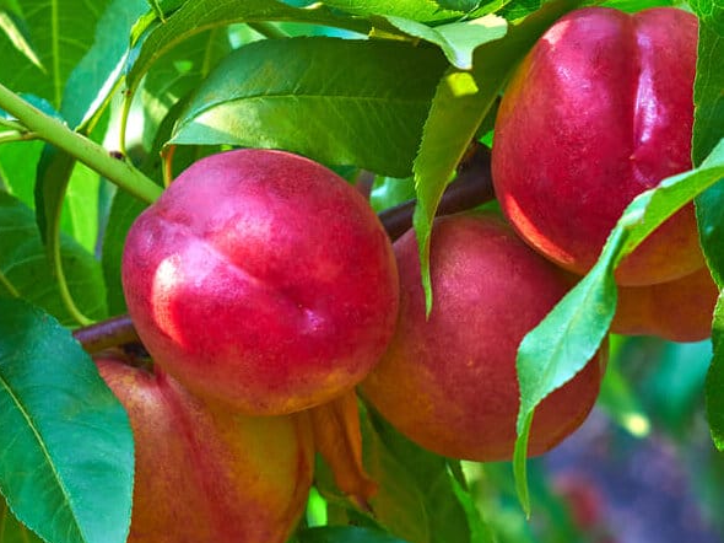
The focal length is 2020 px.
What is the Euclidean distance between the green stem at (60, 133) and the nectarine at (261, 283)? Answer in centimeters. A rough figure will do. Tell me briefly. distance from the green stem at (60, 133) to the nectarine at (261, 283) is roughly 8 centimeters
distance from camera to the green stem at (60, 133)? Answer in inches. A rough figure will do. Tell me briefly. The camera is separated from the green stem at (60, 133) by 20 inches.
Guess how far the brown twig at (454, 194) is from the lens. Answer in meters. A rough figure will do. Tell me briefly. The brown twig at (454, 194) sits 0.52 meters from the camera.
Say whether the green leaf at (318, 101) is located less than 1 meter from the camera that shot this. Yes
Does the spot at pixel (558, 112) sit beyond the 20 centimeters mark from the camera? Yes
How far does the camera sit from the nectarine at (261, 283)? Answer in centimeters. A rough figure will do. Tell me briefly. The nectarine at (261, 283) has a depth from the camera of 46 centimeters.
